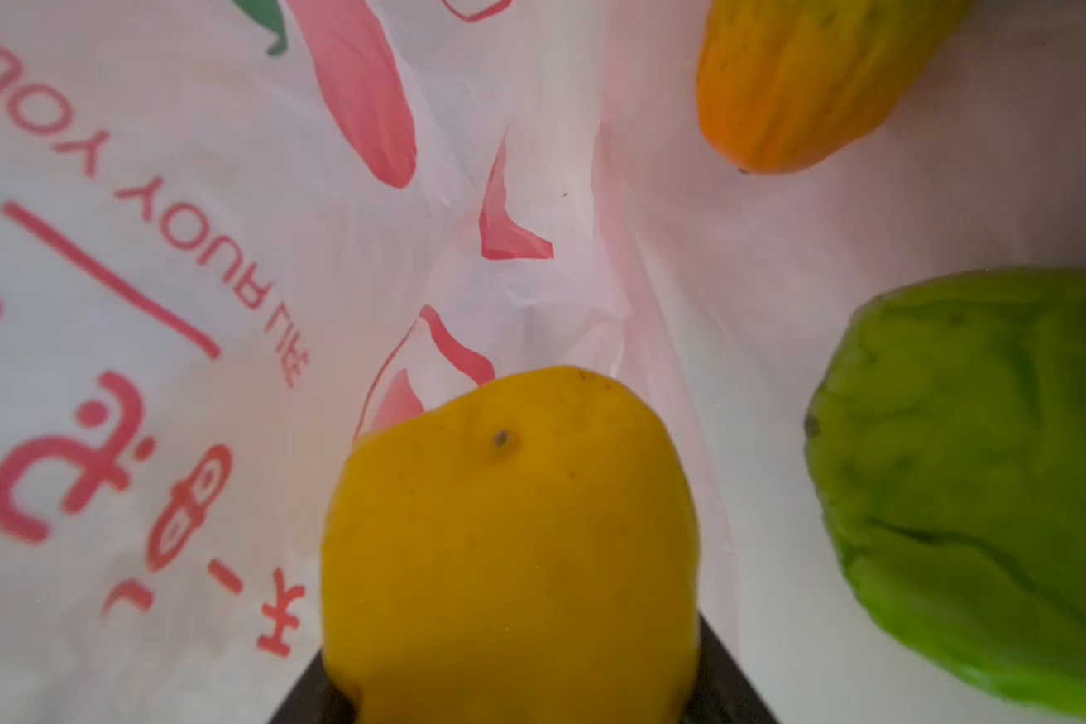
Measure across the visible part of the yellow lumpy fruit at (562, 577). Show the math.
Physical span ~ 5.3 cm
Opposite edges: (321, 577), (697, 577)
Apparent span = 697 - 321 = 376 px
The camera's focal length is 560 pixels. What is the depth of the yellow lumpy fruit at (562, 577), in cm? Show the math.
Depth = focal length * physical span / apparent span = 560 * 5.3 / 376 = 7.9 cm
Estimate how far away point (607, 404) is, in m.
0.083
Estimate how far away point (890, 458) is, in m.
0.087
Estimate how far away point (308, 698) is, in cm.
7.1
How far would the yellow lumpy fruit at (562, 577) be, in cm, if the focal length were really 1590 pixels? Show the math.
Depth = focal length * physical span / apparent span = 1590 * 5.3 / 376 = 22.4 cm
